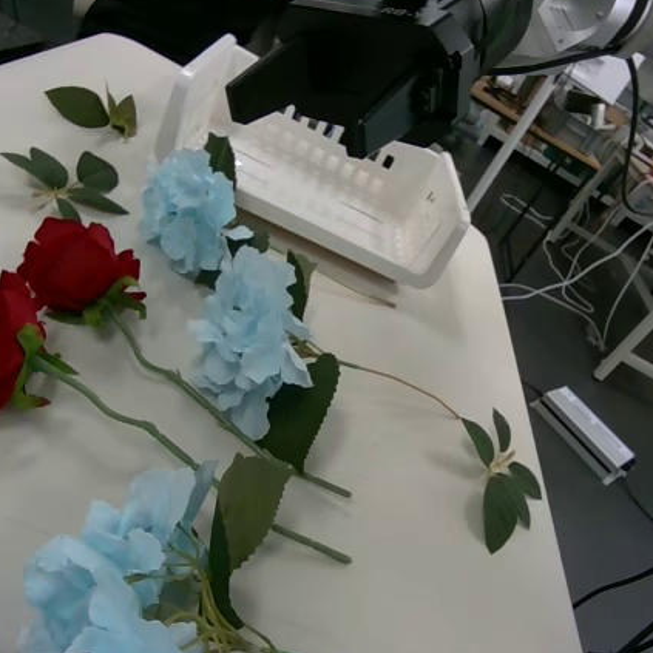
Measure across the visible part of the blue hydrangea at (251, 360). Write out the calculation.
Actual size ≈ 14.6 cm
Edge pixels: (241, 249), (259, 438)
Size in the image = √((259 - 241)² + (438 - 249)²) = 190 px
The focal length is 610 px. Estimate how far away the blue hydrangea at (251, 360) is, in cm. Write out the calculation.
Depth = focal length × actual size / size in the image = 610 × 14.6 / 190 = 46.9 cm
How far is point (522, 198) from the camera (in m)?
4.181
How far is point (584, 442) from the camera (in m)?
2.156
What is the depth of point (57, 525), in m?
0.346
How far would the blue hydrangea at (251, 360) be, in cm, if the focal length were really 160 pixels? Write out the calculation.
Depth = focal length × actual size / size in the image = 160 × 14.6 / 190 = 12.3 cm
